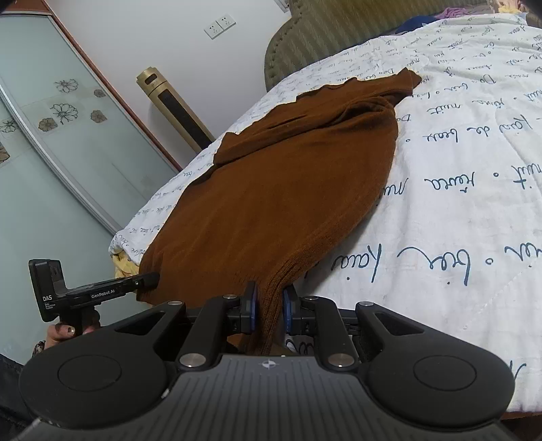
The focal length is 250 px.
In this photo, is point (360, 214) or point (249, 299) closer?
point (249, 299)

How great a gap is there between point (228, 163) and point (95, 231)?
64.0cm

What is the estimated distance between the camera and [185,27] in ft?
3.529

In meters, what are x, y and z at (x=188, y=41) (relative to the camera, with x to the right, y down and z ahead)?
(-0.474, -1.091, 1.132)

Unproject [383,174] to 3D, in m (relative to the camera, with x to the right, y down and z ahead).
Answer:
(0.099, -0.046, 0.200)

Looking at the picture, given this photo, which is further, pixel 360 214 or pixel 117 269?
pixel 117 269

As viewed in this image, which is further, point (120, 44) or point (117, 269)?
point (120, 44)

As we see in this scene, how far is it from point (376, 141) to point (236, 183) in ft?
0.708

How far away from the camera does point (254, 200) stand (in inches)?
11.86

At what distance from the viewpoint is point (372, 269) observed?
15.8 centimetres

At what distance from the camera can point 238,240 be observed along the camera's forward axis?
257mm

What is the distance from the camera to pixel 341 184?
225 millimetres

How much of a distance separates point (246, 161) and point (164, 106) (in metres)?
0.998

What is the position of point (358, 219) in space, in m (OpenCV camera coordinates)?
(0.065, -0.006, 0.176)

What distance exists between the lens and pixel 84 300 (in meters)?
0.254

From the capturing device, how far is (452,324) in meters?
0.101

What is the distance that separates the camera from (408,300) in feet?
0.418

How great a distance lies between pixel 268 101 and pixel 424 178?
2.233 feet

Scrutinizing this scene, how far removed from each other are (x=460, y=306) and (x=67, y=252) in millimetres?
916

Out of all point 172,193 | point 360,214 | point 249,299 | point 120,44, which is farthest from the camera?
point 120,44

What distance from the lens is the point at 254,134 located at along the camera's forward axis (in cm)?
48.9

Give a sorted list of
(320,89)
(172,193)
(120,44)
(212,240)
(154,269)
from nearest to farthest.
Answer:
(212,240) → (154,269) → (320,89) → (172,193) → (120,44)

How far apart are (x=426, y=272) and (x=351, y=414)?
12.1cm
